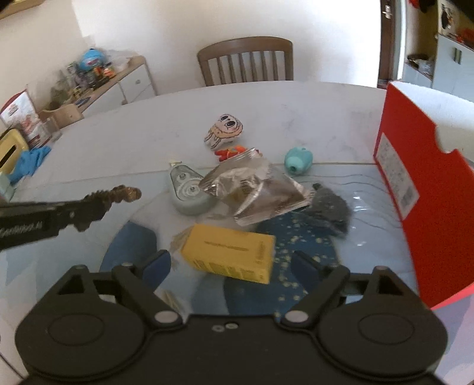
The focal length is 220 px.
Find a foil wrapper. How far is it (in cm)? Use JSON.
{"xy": [259, 193], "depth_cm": 18.0}
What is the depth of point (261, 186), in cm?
18.1
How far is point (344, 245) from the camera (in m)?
0.18
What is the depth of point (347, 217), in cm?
18.1
